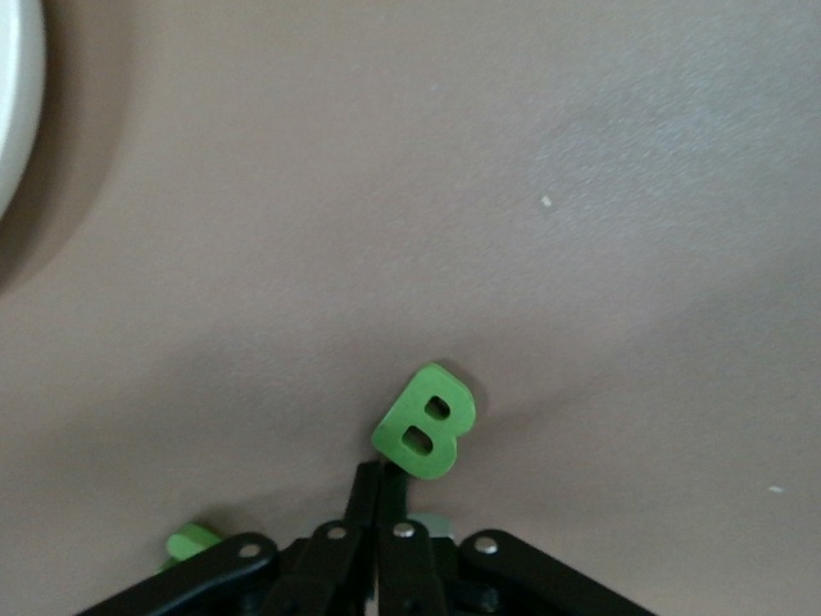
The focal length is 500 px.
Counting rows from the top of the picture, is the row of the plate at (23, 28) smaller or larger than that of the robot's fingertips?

Smaller.

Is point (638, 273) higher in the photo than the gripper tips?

Yes.

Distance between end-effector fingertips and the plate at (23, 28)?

Around 17.6 centimeters.

